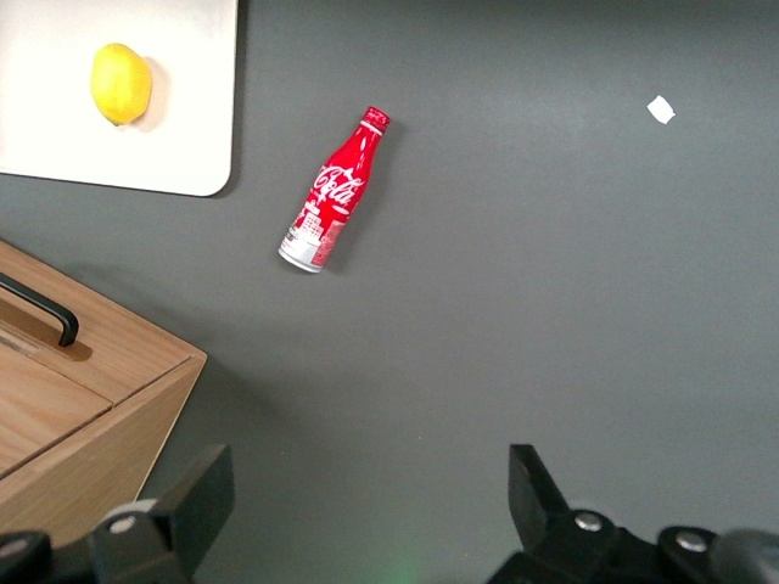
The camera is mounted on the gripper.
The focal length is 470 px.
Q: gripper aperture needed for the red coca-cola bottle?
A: A grasp on the red coca-cola bottle requires a jaw opening of about 49 mm.
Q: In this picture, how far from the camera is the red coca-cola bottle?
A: The camera depth at the red coca-cola bottle is 485 mm.
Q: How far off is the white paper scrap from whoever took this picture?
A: In camera coordinates, the white paper scrap has a depth of 512 mm.
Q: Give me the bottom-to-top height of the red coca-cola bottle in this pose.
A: As it sits, the red coca-cola bottle is 58 mm tall.
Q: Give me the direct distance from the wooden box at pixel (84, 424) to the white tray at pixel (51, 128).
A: The actual distance between the wooden box at pixel (84, 424) and the white tray at pixel (51, 128) is close to 368 mm.
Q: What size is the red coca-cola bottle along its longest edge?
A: The longest visible dimension of the red coca-cola bottle is 186 mm.
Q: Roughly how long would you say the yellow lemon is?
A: Tip to tip, the yellow lemon measures about 80 mm.
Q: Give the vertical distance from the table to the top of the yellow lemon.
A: The top of the yellow lemon is 56 mm above the table.
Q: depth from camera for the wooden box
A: Measured from the camera, the wooden box is 386 mm away.
